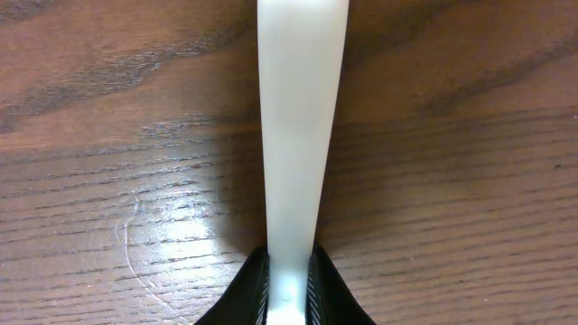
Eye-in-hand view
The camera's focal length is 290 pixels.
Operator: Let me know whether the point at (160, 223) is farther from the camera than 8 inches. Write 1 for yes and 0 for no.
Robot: 0
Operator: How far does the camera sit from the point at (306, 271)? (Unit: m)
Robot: The point at (306, 271) sits about 0.096 metres away.
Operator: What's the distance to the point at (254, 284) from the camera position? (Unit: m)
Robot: It's roughly 0.072 metres from the lens.
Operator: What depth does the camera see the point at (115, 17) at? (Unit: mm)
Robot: Somewhere near 77 millimetres.
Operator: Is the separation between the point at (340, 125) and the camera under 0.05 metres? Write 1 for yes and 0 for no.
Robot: 0
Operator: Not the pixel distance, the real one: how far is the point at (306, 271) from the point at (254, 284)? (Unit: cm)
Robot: Straight line: 2.9 centimetres.
